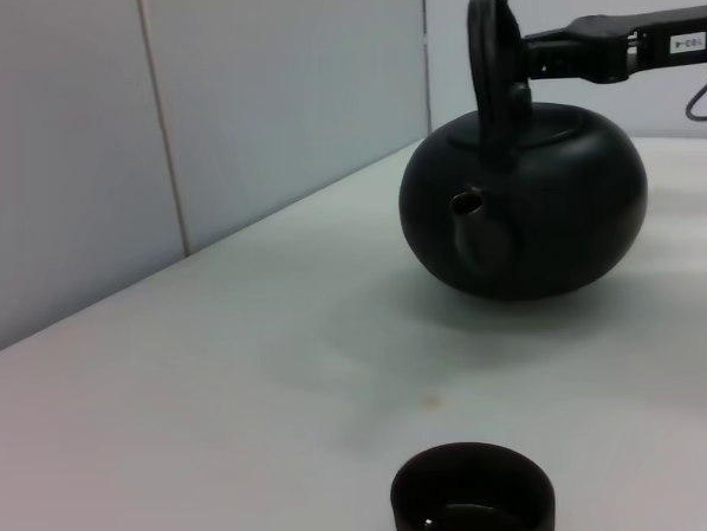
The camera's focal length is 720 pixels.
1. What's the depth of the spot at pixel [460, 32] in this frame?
78.8 centimeters
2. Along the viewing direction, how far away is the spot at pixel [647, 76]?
71.7 centimeters
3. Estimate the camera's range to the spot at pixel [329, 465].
29.6 centimeters
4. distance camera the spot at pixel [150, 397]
36.1 centimeters
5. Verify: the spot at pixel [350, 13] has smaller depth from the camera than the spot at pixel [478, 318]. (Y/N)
N
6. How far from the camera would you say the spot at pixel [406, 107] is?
79.1 centimeters
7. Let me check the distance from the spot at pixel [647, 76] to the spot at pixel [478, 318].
43.7 centimeters
